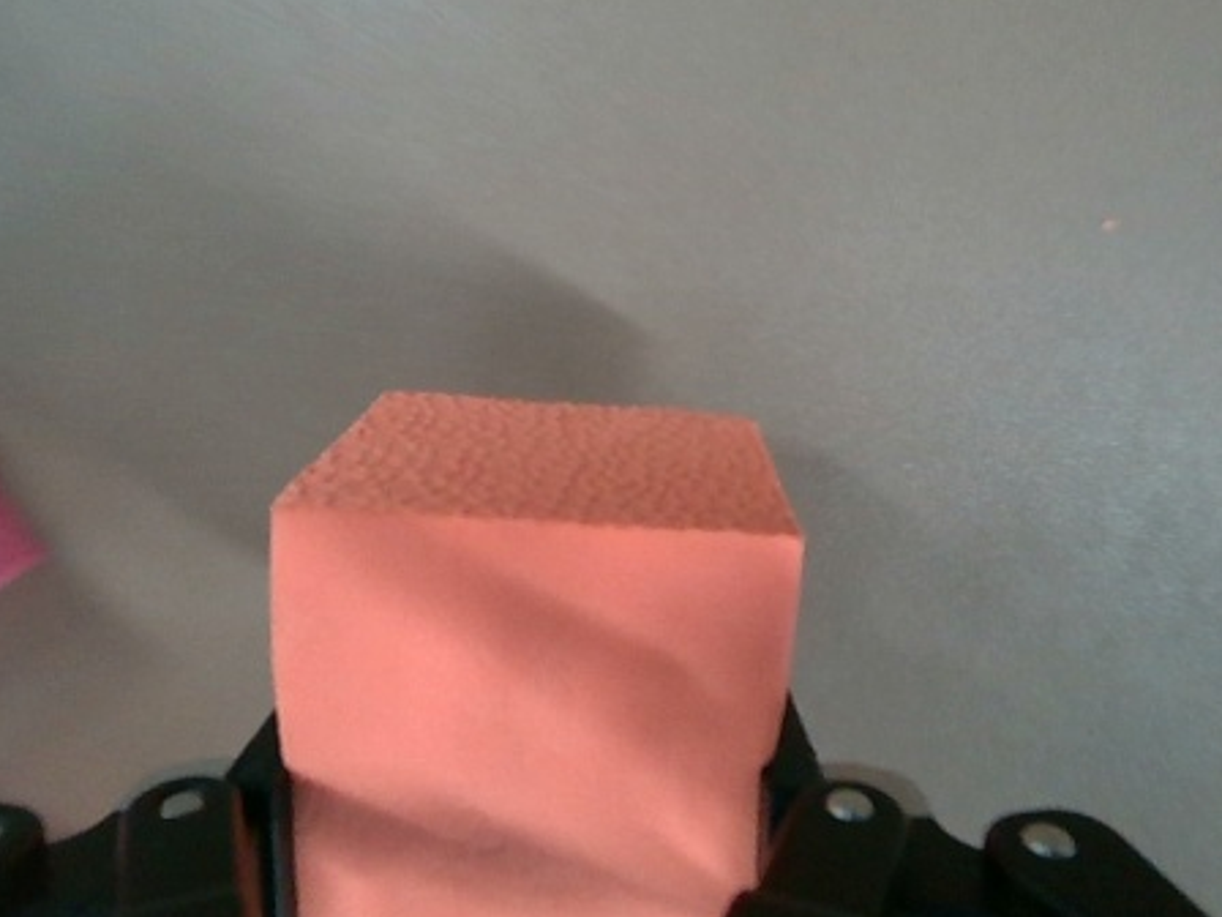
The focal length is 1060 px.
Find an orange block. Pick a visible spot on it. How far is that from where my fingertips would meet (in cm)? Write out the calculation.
Where the fingertips would meet: at (542, 744), depth ≈ 16.4 cm
Orange block: at (535, 599), depth ≈ 11.4 cm
Ahead = object depth - fingertip depth = 11.4 - 16.4 = -5.0 cm
Right of the fingertips ≈ 0.3 cm
Down from the fingertips ≈ -3.5 cm
Distance = √(ahead² + right² + down²) = √((-5.0)² + 0.3² + (-3.5)²) = 6.1 cm
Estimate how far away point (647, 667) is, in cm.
11.6
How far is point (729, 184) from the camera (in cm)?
20.6
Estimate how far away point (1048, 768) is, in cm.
22.3
